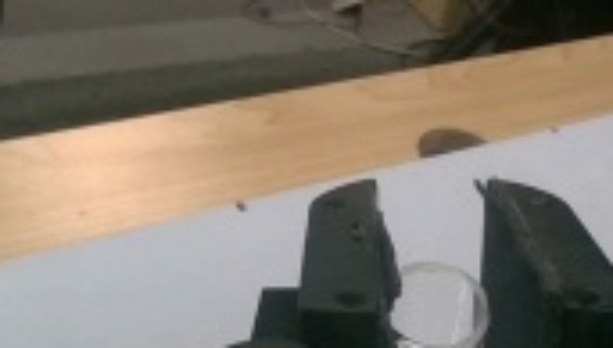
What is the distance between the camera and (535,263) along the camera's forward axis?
8.4 centimetres

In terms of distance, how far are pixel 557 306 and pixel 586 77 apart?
507 mm

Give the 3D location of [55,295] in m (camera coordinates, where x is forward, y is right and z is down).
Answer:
(0.309, -0.098, 0.048)

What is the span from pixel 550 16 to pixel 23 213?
1316 mm

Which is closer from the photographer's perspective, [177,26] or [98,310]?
[98,310]

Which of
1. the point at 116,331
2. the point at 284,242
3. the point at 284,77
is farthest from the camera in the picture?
the point at 284,77

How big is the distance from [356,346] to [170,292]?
0.814 ft

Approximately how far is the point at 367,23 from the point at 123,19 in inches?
23.17

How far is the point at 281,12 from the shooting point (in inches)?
76.97

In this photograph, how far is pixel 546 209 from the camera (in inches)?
3.83

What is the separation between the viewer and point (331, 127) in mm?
456

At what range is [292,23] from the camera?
1921mm

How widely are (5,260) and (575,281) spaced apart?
310mm

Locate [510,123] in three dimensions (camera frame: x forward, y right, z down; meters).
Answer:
(0.487, 0.129, -0.031)

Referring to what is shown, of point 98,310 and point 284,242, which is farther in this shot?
point 284,242

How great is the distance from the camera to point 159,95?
1607 millimetres

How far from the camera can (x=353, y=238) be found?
95mm

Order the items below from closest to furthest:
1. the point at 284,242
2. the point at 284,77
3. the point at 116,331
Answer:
the point at 116,331
the point at 284,242
the point at 284,77

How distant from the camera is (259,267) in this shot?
0.334 m

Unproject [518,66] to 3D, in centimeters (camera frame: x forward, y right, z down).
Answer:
(54.4, 14.8, -7.5)

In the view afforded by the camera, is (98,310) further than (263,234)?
No

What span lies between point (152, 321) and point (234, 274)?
0.042 meters

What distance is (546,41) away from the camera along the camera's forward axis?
1527 millimetres
